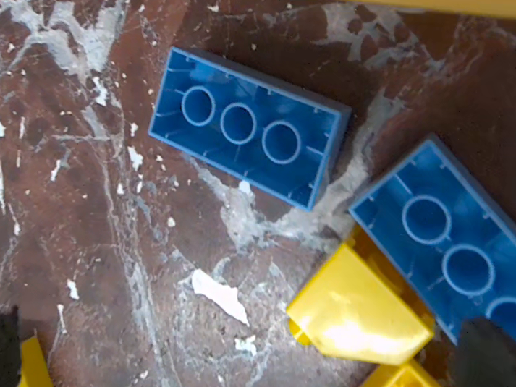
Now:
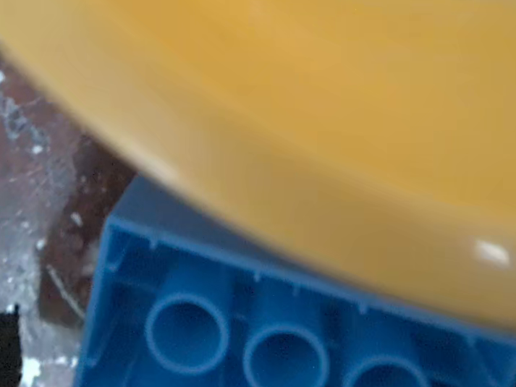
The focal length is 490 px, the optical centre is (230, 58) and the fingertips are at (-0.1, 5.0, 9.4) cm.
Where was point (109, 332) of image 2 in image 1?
[168, 109]
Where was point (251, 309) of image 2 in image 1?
[225, 95]
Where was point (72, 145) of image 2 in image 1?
[169, 41]
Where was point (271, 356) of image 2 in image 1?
[232, 119]
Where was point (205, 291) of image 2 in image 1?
[207, 85]
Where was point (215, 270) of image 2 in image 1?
[211, 74]
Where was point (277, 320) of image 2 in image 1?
[235, 100]
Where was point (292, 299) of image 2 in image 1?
[243, 90]
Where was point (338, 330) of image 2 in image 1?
[260, 105]
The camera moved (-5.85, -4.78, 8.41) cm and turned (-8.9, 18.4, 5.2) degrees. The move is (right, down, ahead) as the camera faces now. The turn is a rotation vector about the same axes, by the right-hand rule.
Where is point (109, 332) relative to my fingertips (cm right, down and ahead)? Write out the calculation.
Same point in image 1: (168, 109)
Lens distortion: small
Without the rotation = (168, 109) rotated by (8.9, -18.4, -5.2) degrees = (-2, 47)
Shift in y = 47 - 332 = -285 px
Pixels from centre = 47 - 58 = -11 px
Depth = (focal length · move down - pixels from centre · move ahead) / shift = (490 · (-4.78) - (-11) · 8.41) / (-285) = (-2342.2 - (-92.51)) / (-285) = -2249.69 / (-285) = 7.9 cm
Right of the camera ≈ -1.9 cm
Down from the camera ≈ 4.1 cm
Offset = (right, down, depth) - fingertips = (-1.9, 4.1, 7.9) - (-0.1, 5.0, 9.4) = (-1.8, -0.9, -1.5) cm
If I closed now, would that point be between the fingertips? maybe
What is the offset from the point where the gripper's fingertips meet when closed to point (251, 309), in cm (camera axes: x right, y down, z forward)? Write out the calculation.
Same point in image 1: (225, 95)
Lens distortion: small
Without the rotation = (225, 95) rotated by (8.9, -18.4, -5.2) degrees = (61, 26)
Shift in y = 26 - 309 = -283 px
Pixels from centre = 26 - 58 = -32 px
Depth = (focal length · move down - pixels from centre · move ahead) / shift = (490 · (-4.78) - (-32) · 8.41) / (-283) = (-2342.2 - (-269.12)) / (-283) = -2073.08 / (-283) = 7.3 cm
Right of the camera ≈ 0.3 cm
Down from the camera ≈ 3.5 cm
Offset = (right, down, depth) - fingertips = (0.3, 3.5, 7.3) - (-0.1, 5.0, 9.4) = (0.4, -1.5, -2.1) cm
If I closed now, would that point be between the fingertips? no
